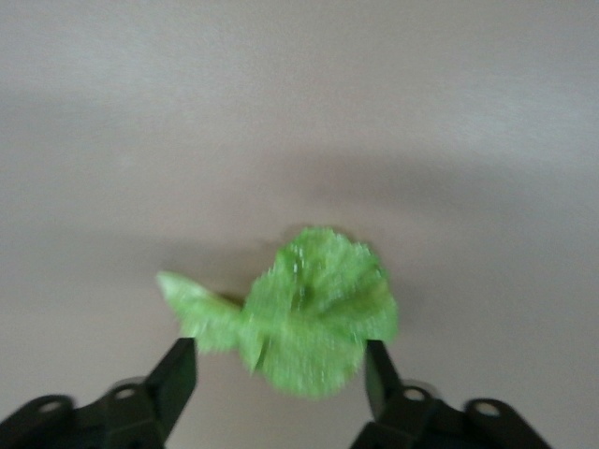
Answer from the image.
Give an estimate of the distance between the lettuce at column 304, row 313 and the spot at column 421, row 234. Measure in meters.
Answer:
0.098 m
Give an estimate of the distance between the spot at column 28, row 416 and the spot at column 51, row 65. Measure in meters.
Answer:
0.207 m
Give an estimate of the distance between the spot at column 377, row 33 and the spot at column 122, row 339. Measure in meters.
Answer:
0.275 m
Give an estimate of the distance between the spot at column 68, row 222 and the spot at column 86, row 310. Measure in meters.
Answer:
0.067 m
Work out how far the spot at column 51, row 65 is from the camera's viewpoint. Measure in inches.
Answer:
8.6 in
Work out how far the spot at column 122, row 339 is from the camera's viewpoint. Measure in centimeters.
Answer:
27.1 cm
